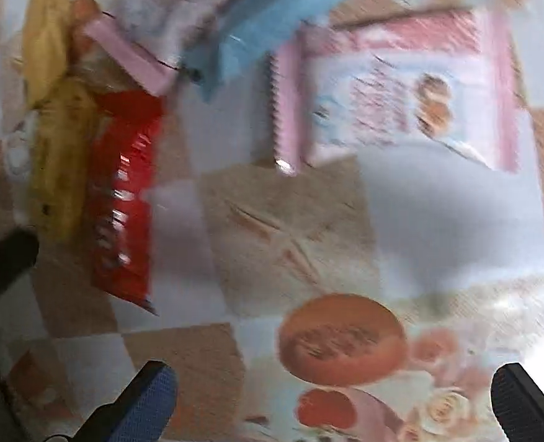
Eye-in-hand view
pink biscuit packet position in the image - 392,98
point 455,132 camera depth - 0.129 m
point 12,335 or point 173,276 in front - point 173,276
